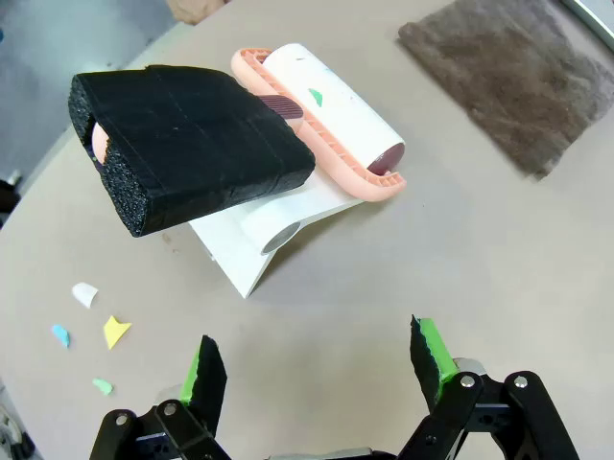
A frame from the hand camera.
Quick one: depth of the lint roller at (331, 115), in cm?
18.6
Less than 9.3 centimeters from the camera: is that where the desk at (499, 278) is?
no
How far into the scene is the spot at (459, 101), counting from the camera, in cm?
23.9
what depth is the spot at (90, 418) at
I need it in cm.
24.9
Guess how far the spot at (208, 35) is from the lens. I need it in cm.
27.7
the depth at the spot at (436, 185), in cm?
24.0
